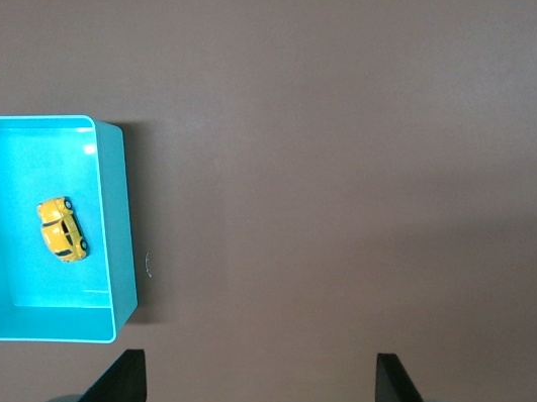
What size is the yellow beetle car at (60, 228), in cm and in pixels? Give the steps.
Actual size ≈ 10.5 cm
Edges: (49, 198), (72, 261)
Apparent size = sqrt((72 - 49)^2 + (261 - 198)^2) = 67 px
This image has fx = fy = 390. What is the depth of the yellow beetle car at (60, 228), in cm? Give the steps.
Distance = focal length * actual size / apparent size = 390 * 10.5 / 67 = 61.1 cm
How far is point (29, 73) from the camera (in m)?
0.590
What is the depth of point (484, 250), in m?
0.620
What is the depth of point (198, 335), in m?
0.665
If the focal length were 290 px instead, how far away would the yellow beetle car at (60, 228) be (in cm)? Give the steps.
Distance = focal length * actual size / apparent size = 290 * 10.5 / 67 = 45.4 cm
